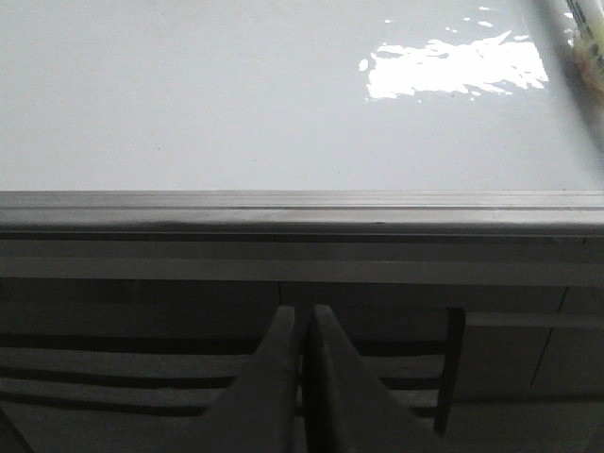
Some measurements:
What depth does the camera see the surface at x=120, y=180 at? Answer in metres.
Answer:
0.261 metres.
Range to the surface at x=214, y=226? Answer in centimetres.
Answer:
24.2 centimetres.
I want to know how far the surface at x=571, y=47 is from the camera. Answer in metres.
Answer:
0.247 metres.
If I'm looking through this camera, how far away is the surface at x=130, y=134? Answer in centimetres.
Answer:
26.6 centimetres.
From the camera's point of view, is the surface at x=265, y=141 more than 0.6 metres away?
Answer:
No.
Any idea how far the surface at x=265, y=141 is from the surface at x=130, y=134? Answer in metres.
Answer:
0.078 metres.
